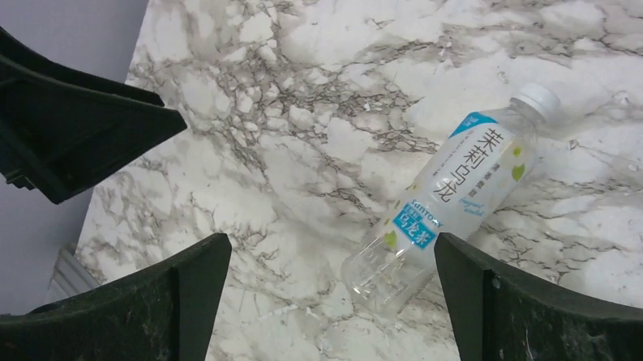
Which half of the photo would a careless crop have to discard to lose the bottle at (483, 159), left or right? Return JSON. Answer: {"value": "right"}
To set a cup down right next to the wide white cap at (533, 93), which side of the image should it go on, left or right? Return JSON. Answer: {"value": "right"}
Ranked by vertical place in the image, with rank 1 nearest the top edge, which of the wide white cap at (533, 93) or the bottle at (483, 159) has the higher-numbered rank? Return JSON. Answer: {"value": "the bottle"}
